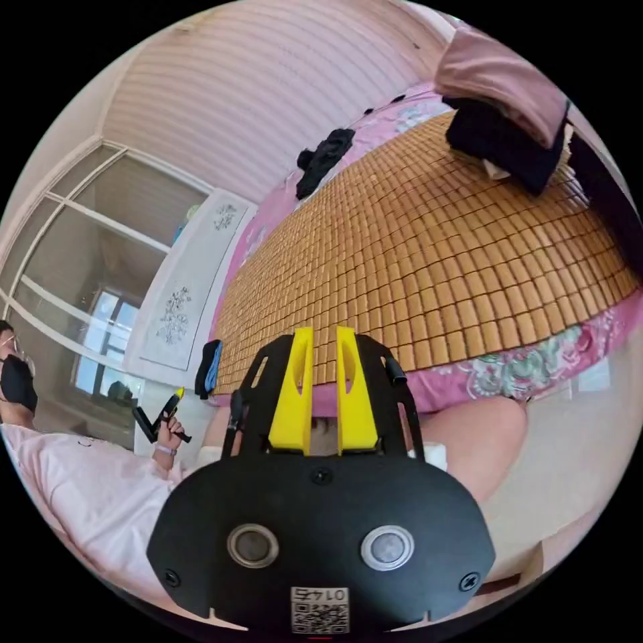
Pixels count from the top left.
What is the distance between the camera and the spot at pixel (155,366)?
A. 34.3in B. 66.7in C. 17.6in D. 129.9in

A

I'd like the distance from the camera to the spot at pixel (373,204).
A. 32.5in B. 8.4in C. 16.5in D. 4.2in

C

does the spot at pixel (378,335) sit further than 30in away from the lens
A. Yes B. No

B

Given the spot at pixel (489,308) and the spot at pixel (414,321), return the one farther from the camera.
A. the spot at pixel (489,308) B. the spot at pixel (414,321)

B

